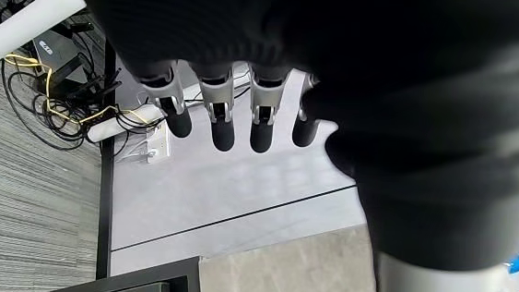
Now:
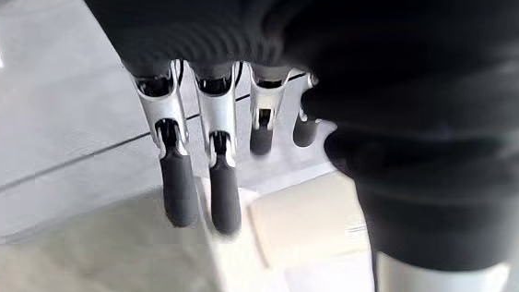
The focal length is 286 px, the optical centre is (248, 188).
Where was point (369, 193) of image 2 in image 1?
on the gripper
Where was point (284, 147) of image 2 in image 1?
hidden
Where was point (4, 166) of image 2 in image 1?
[153, 225]
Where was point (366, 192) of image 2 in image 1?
on the gripper
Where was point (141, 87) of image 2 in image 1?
on the gripper
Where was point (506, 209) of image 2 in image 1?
on the gripper
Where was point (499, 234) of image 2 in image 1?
on the gripper
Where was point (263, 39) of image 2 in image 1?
on the gripper
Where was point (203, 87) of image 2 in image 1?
on the gripper
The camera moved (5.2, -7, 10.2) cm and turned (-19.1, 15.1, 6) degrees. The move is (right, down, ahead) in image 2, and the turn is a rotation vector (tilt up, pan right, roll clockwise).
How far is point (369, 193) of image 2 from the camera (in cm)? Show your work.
Match in image 1: it moves with the camera, so can't triangulate
Depth by eye ≈ 6.6 cm
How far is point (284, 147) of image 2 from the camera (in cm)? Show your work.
Match in image 1: hidden, so can't triangulate
Depth by eye ≈ 62.8 cm
